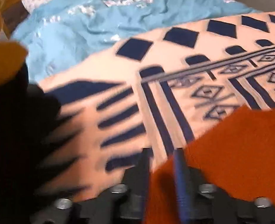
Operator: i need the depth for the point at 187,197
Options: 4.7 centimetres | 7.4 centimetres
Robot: 7.4 centimetres
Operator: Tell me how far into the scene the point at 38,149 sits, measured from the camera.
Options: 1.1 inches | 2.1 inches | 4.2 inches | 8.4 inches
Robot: 8.4 inches
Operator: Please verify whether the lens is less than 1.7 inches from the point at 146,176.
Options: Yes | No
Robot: No
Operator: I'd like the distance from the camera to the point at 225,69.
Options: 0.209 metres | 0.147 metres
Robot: 0.209 metres
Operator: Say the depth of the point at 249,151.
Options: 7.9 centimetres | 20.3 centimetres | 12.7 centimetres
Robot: 12.7 centimetres
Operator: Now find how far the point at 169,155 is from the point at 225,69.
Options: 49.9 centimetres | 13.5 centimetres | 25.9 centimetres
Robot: 13.5 centimetres
